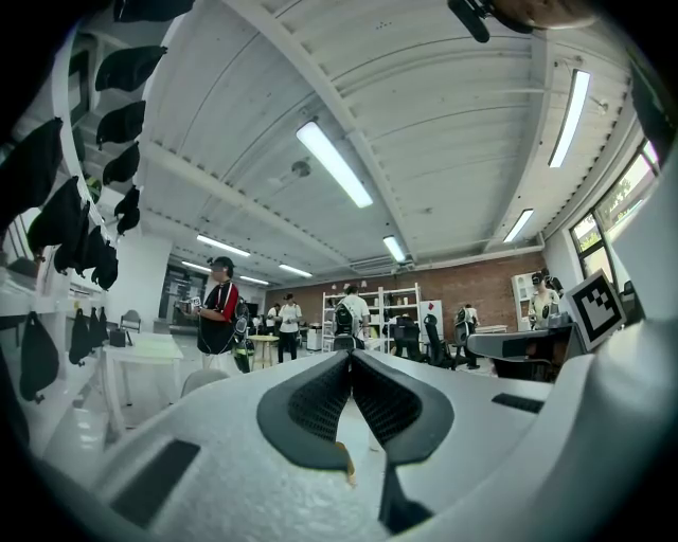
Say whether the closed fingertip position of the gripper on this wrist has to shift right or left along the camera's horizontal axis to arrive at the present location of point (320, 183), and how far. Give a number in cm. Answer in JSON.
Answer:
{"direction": "left", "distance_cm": 33.3}

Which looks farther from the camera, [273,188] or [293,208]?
[293,208]

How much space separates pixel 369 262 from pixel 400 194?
8.149 ft

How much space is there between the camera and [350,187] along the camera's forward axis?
66.62 inches

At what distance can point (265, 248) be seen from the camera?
4.056 meters

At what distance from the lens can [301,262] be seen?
5.017 metres

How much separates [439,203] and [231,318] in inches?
129.48

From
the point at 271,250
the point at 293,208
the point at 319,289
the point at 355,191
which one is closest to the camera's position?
the point at 355,191

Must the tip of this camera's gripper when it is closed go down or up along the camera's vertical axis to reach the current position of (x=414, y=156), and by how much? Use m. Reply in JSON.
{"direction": "up", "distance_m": 1.428}

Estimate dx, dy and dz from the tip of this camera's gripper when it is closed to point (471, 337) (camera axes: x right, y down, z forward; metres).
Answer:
(0.165, 0.036, 0.063)

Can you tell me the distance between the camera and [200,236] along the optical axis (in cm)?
253.4

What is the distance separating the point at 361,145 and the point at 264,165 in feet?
4.095

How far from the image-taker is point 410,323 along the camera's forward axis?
2.444 meters

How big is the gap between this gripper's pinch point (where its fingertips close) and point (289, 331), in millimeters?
3446

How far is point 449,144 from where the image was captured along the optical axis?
1.337 metres

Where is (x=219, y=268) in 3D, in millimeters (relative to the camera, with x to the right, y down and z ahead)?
(-1210, -28, 1341)

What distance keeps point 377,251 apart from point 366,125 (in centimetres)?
323.8

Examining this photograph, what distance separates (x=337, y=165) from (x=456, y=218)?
2.599 meters

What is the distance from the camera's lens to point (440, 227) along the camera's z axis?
3.014m

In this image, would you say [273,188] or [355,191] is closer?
[355,191]

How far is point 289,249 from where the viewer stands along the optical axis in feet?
13.653

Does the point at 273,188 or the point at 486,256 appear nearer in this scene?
the point at 273,188

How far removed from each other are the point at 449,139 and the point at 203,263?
262.97 inches

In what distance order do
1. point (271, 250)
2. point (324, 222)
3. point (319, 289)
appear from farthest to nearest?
point (319, 289) > point (271, 250) > point (324, 222)

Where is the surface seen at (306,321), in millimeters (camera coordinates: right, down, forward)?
(-1299, 1769, 5428)

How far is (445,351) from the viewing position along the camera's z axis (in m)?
2.004

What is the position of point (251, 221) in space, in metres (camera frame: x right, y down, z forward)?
(-1.827, -0.986, 2.856)
